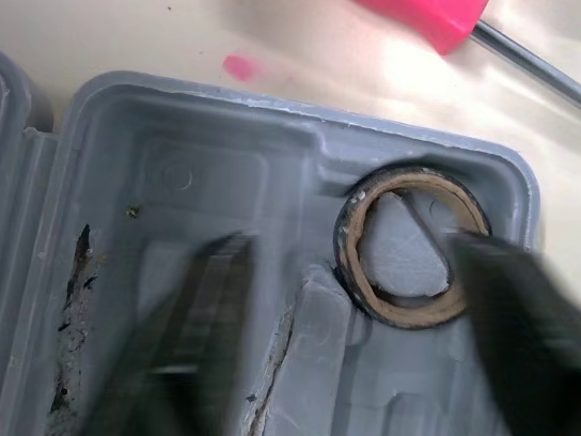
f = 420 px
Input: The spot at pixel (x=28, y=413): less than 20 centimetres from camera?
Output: Yes.
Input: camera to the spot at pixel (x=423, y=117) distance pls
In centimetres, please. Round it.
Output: Its depth is about 12 centimetres.
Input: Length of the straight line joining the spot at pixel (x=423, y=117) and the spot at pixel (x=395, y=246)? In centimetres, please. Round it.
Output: Roughly 4 centimetres.
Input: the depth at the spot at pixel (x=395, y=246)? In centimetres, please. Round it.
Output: It's 11 centimetres away.
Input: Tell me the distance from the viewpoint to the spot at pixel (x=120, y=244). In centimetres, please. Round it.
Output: The depth is 11 centimetres.
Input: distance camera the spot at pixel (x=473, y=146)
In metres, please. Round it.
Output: Depth: 0.10 metres.
